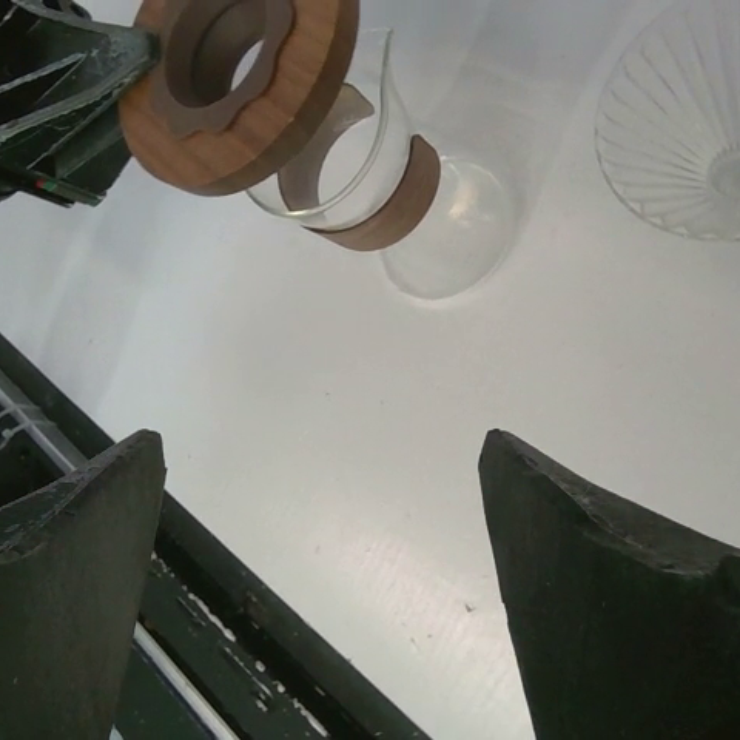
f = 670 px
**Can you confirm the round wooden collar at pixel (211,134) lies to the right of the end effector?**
No.

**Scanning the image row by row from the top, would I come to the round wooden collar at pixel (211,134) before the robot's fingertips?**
Yes.

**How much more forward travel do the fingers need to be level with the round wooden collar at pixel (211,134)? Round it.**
Roughly 12 cm.

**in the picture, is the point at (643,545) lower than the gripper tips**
Yes.

